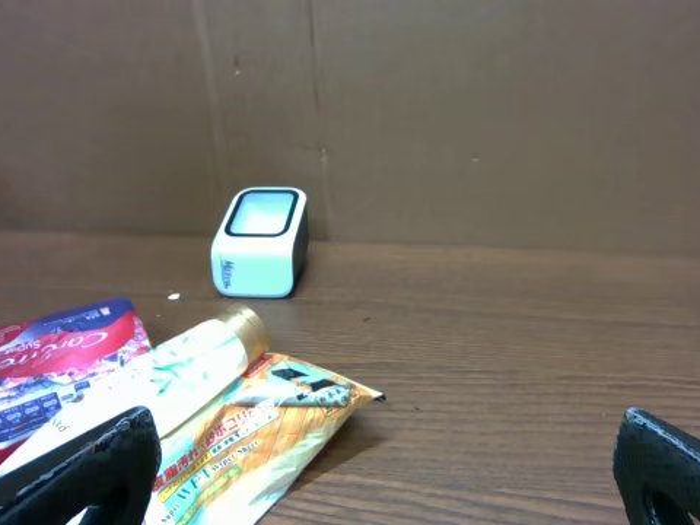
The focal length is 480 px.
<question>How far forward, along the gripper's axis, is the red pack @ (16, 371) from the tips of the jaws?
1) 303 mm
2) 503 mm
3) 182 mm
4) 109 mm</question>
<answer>3</answer>
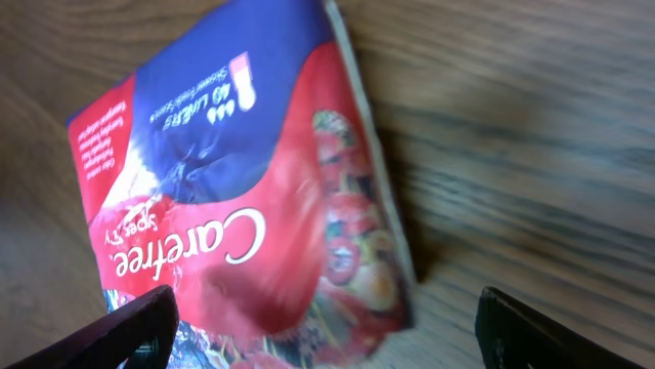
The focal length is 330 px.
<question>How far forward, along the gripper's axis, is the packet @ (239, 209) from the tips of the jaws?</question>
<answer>13 mm</answer>
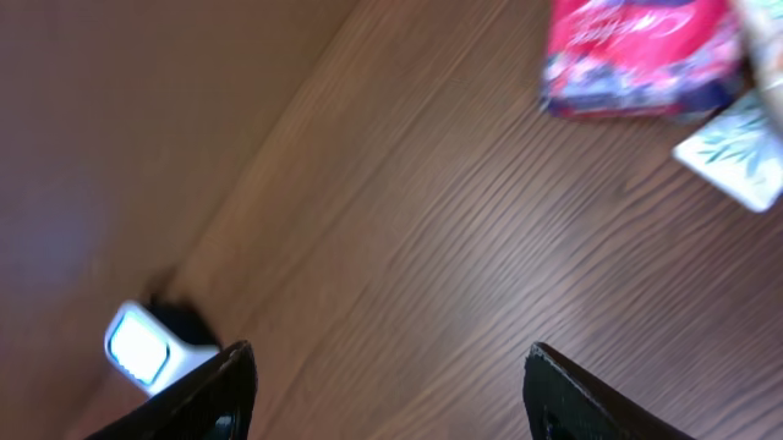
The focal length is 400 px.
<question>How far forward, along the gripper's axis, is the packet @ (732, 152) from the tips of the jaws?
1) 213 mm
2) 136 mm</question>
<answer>1</answer>
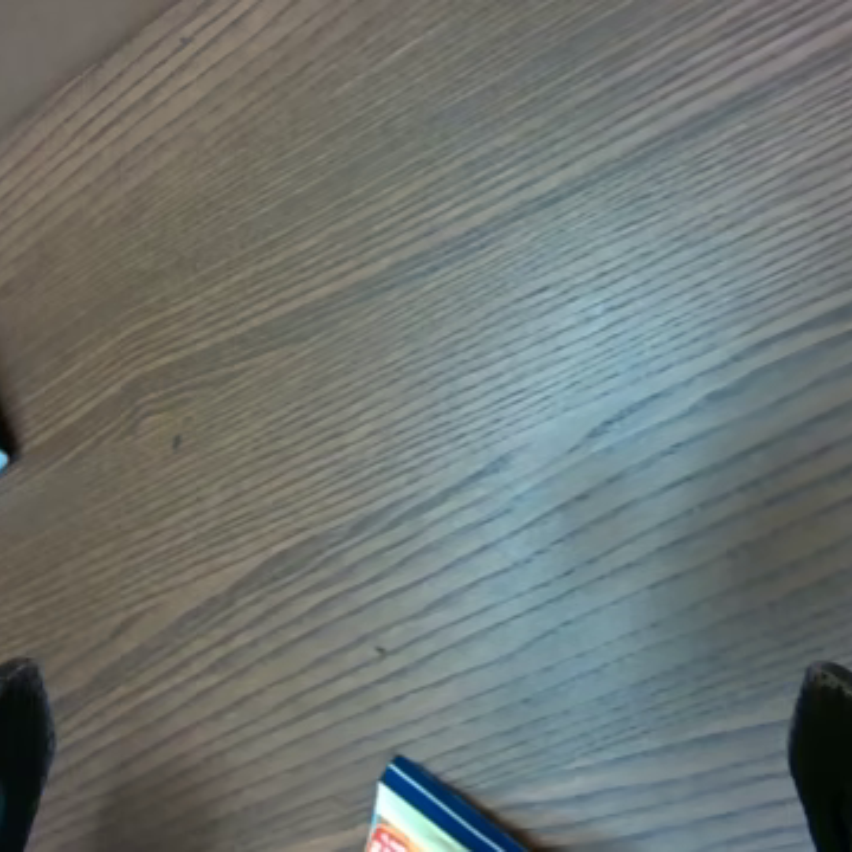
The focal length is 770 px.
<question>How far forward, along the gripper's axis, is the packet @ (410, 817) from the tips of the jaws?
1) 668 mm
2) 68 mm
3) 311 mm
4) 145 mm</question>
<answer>4</answer>
